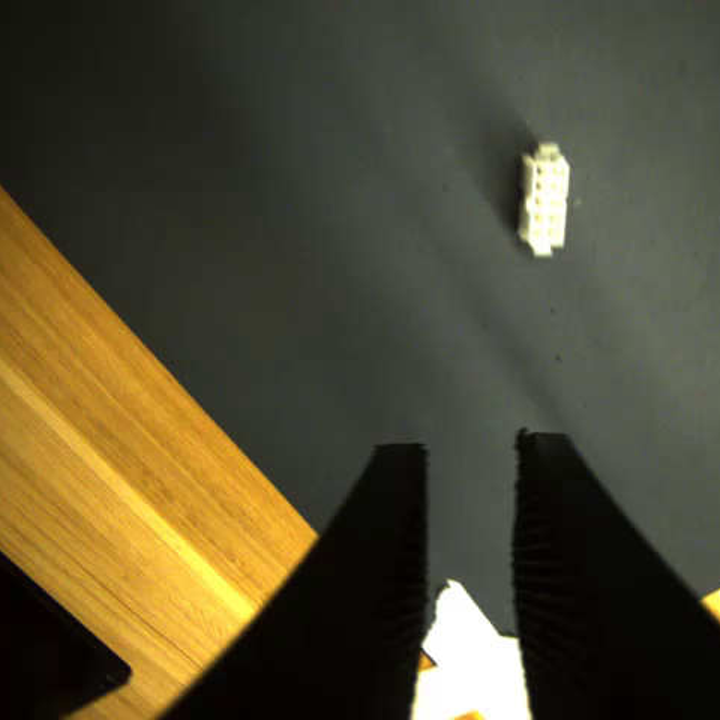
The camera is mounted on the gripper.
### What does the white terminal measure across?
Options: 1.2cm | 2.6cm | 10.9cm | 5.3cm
1.2cm

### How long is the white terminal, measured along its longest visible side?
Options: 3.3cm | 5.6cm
3.3cm

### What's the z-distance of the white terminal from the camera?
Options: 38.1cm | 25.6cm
25.6cm

